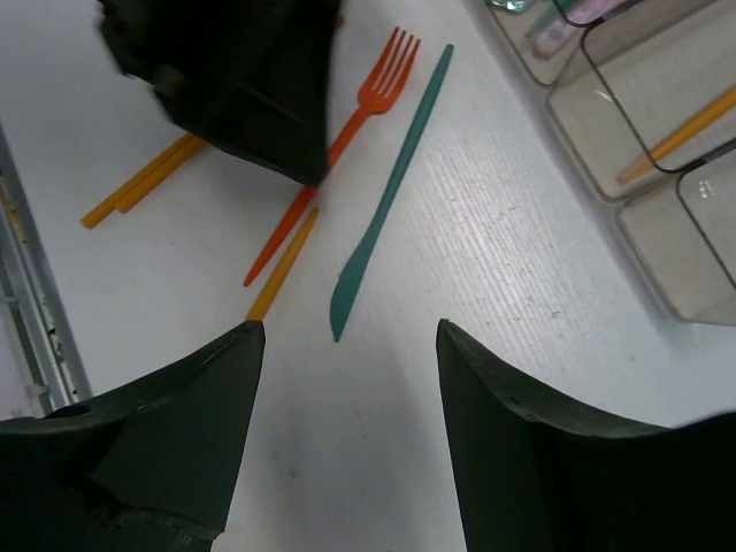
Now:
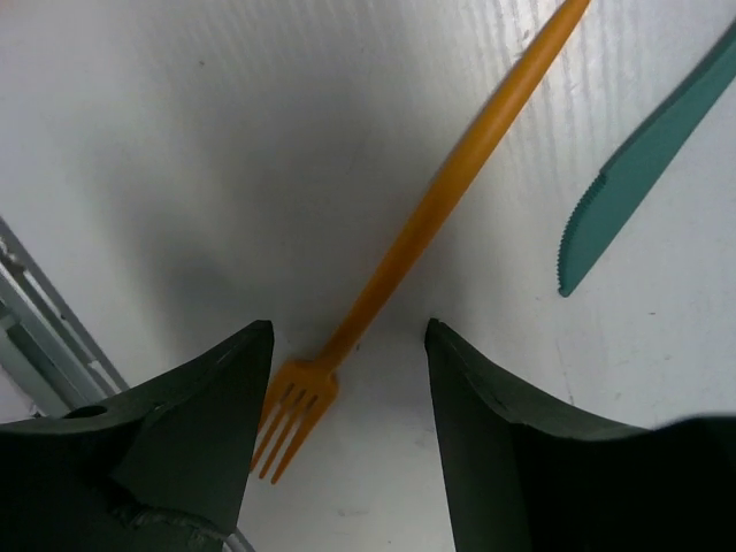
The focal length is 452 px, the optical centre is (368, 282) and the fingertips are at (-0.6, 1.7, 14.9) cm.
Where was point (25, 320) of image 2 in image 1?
[53, 393]
